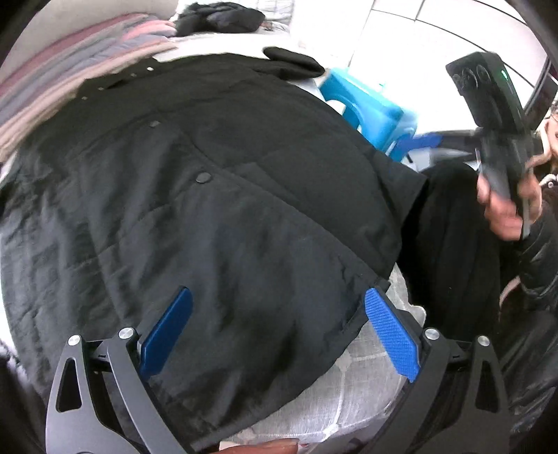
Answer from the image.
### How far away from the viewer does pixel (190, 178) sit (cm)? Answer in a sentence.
That's 20.5 centimeters.

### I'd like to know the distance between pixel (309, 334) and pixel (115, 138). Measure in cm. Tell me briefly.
approx 36.9 centimeters

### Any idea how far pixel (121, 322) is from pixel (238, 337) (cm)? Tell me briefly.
Straight line: 9.0 centimeters.

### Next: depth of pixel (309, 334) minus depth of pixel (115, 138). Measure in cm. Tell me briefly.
-10.2 centimeters, approximately.

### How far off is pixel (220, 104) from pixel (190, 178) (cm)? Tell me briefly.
19.8 centimeters or so.

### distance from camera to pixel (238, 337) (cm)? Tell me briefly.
About 13.2 centimeters from the camera.

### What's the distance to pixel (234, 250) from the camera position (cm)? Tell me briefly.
Close to 16.9 centimeters.

